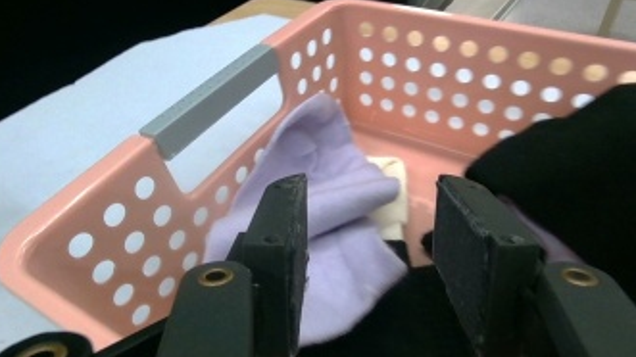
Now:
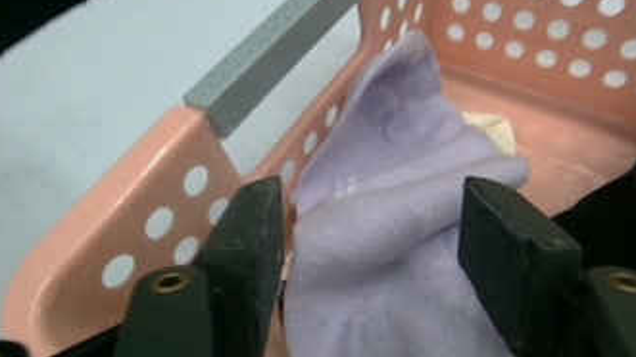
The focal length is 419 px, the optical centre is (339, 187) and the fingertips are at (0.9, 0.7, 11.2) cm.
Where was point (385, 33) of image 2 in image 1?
[302, 97]
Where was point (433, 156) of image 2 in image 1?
[333, 180]
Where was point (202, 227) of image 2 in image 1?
[149, 224]
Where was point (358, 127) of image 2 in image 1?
[282, 166]
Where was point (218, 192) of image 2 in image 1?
[162, 200]
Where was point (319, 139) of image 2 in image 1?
[248, 171]
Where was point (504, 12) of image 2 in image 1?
[397, 83]
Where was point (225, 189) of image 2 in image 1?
[169, 198]
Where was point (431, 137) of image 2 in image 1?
[340, 172]
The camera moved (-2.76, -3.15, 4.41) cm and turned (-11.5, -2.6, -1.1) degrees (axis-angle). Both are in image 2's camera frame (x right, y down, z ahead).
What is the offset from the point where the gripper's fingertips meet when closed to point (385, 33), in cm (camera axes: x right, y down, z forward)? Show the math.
Match in image 1: (302, 97)
Lens distortion: small
Without the rotation = (302, 97) rotated by (11.5, 2.6, 1.1) degrees = (322, 4)
Parallax in x = 322 - 385 = -63 px
Pixels from centre = 322 - 339 = -17 px
Depth = (focal length * move right - pixels from centre * move ahead) / parallax = (419 * (-2.76) - (-17) * 4.41) / (-63) = (-1156.44 - (-74.97)) / (-63) = -1081.47 / (-63) = 17.2 cm
Right of the camera = (x - centre x) * depth / focal length = (385 - 339) * 17.2 / 419 = 1.9 cm
Down from the camera = (y - centre y) * depth / focal length = (33 - 187) * 17.2 / 419 = -6.3 cm
Offset = (right, down, depth) - fingertips = (1.9, -6.3, 17.2) - (0.9, 0.7, 11.2) = (1.0, -7.0, 6.0) cm
Between the fingers? no
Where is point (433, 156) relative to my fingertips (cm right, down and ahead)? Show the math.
Match in image 1: (333, 180)
Lens distortion: small
Without the rotation = (333, 180) rotated by (11.5, 2.6, 1.1) degrees = (353, 94)
Parallax in x = 353 - 433 = -80 px
Pixels from centre = 353 - 339 = 14 px
Depth = (focal length * move right - pixels from centre * move ahead) / parallax = (419 * (-2.76) - 14 * 4.41) / (-80) = (-1156.44 - 61.74) / (-80) = -1218.18 / (-80) = 15.2 cm
Right of the camera = (x - centre x) * depth / focal length = (433 - 339) * 15.2 / 419 = 3.4 cm
Down from the camera = (y - centre y) * depth / focal length = (156 - 187) * 15.2 / 419 = -1.1 cm
Offset = (right, down, depth) - fingertips = (3.4, -1.1, 15.2) - (0.9, 0.7, 11.2) = (2.5, -1.8, 4.0) cm
Between the fingers? no
